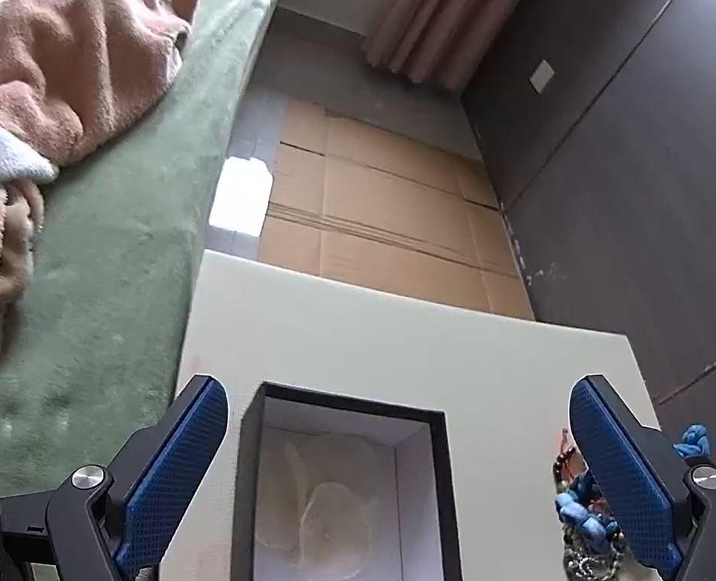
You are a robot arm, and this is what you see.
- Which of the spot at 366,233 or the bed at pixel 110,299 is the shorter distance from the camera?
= bed at pixel 110,299
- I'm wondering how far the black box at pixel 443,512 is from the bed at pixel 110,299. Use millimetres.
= 232
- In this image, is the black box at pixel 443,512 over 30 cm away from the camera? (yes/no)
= no
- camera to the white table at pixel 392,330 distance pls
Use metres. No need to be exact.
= 0.35
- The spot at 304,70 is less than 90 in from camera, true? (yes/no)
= yes
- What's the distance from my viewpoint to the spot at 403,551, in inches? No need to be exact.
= 9
